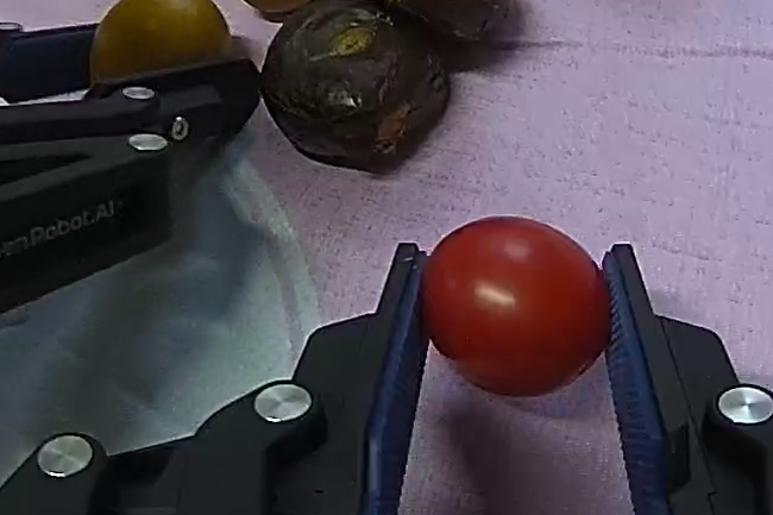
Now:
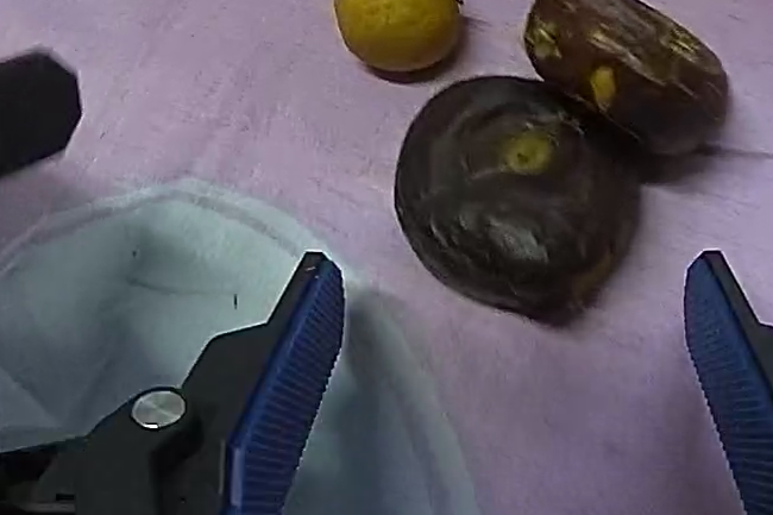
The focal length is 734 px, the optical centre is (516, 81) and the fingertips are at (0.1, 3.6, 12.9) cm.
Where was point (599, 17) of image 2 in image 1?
out of view
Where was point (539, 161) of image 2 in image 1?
[360, 46]
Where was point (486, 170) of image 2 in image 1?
[321, 55]
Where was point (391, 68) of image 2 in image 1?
[274, 10]
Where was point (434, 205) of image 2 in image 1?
[283, 81]
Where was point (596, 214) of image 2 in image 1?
[396, 76]
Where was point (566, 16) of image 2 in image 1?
out of view
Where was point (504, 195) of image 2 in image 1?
[331, 68]
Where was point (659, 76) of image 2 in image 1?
out of view
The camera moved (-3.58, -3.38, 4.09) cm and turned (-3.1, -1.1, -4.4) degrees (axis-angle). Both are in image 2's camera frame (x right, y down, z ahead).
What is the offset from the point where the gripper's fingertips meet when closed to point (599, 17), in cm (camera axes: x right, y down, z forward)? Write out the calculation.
Match in image 1: out of view, so can't triangulate
Depth: about 12.6 cm
Right of the camera = (x - centre x) * depth / focal length = (599 - 516) * 12.6 / 734 = 1.4 cm
Down from the camera = (y - centre y) * depth / focal length = (17 - 81) * 12.6 / 734 = -1.1 cm
From the fingertips = (right, down, depth) - fingertips = (1.4, -1.1, 12.6) - (0.1, 3.6, 12.9) = (1.3, -4.7, -0.3) cm
Between the fingers? no
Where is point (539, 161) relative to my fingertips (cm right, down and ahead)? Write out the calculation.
Match in image 1: (360, 46)
Lens distortion: small
Corrected for the turn = (360, 46) rotated by (3.1, 1.1, 4.4) degrees = (379, -5)
Parallax in y = -5 - 161 = -166 px
Pixels from centre = -5 - 81 = -86 px
Depth = (focal length * move down - pixels from centre * move ahead) / parallax = (734 * (-3.38) - (-86) * 4.09) / (-166) = (-2480.92 - (-351.74)) / (-166) = -2129.18 / (-166) = 12.8 cm
Right of the camera = (x - centre x) * depth / focal length = (539 - 516) * 12.8 / 734 = 0.4 cm
Down from the camera = (y - centre y) * depth / focal length = (161 - 81) * 12.8 / 734 = 1.4 cm
From the fingertips = (right, down, depth) - fingertips = (0.4, 1.4, 12.8) - (0.1, 3.6, 12.9) = (0.3, -2.2, -0.1) cm
Between the fingers? no
